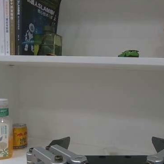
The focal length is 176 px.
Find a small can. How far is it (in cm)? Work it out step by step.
Position in the image: (19, 135)
Opposite edges: (20, 124), (20, 148)
Apparent span = 148 − 124 = 24 px
Physical span ≈ 9.4 cm
Distance from the camera = focal length × physical span ÷ apparent span = 176 × 9.4 ÷ 24 = 68.9 cm
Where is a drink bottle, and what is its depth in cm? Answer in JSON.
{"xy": [1, 129], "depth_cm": 57.6}
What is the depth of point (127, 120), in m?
0.707
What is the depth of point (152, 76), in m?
0.664
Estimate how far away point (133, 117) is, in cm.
69.9
